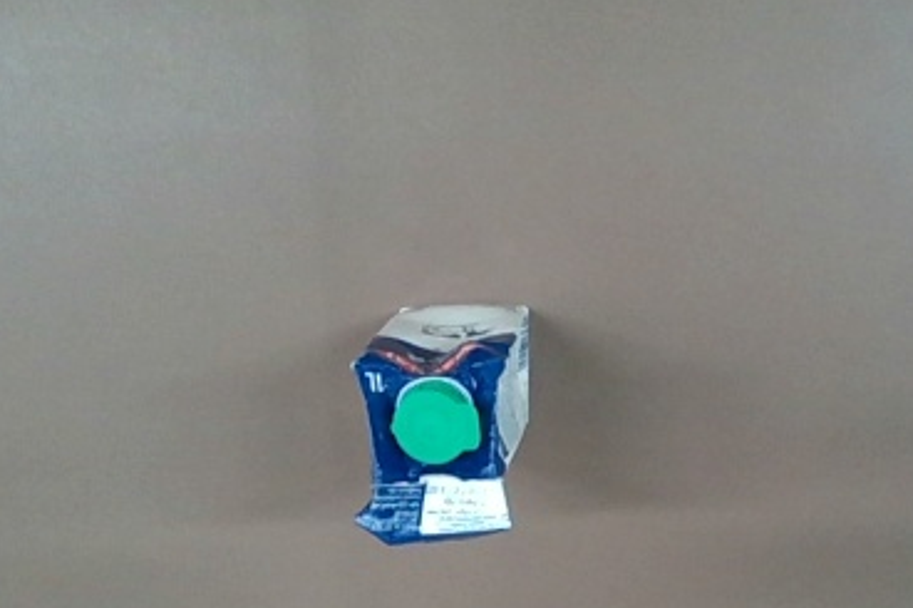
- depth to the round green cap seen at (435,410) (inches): 14.6
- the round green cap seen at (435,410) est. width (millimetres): 35
